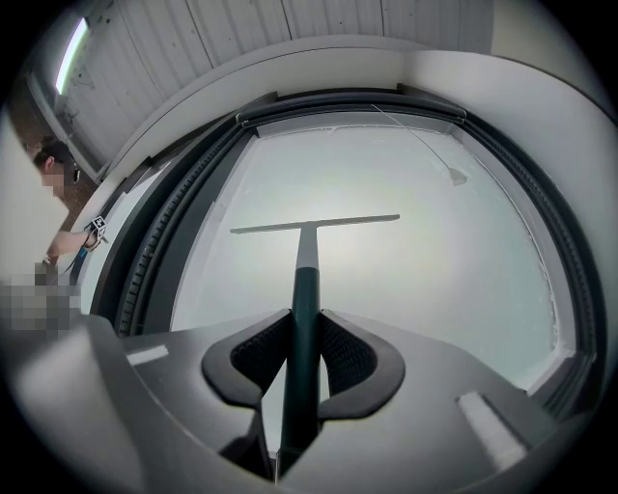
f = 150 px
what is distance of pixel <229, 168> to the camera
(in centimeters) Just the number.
32.9
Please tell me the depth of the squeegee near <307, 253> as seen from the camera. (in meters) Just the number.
0.132
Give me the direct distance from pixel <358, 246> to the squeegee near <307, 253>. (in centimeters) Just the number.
9.0
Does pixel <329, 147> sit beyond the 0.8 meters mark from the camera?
No
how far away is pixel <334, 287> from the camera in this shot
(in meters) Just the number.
0.170
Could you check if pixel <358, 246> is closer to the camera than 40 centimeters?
Yes
